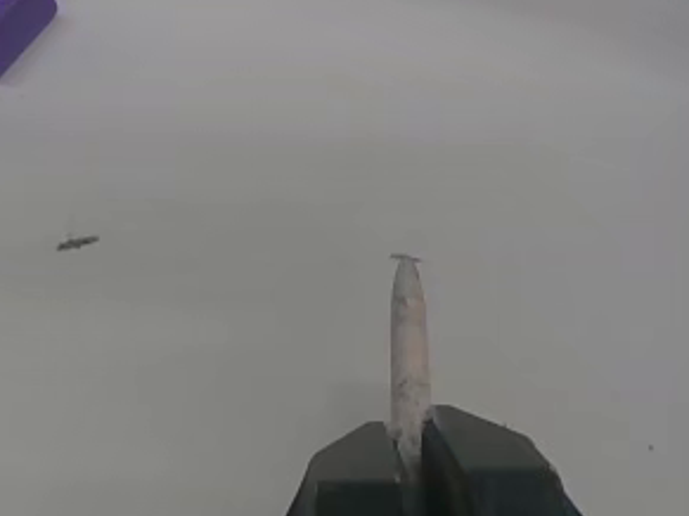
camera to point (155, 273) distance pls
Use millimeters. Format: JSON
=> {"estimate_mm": 170}
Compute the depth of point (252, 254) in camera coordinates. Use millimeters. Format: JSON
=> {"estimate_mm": 174}
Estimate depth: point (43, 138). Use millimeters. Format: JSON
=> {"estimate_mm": 195}
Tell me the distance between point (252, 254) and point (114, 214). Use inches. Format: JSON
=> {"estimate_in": 1.1}
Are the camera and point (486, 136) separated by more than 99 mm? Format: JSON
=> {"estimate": true}
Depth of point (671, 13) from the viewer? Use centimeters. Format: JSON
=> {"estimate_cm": 23.7}
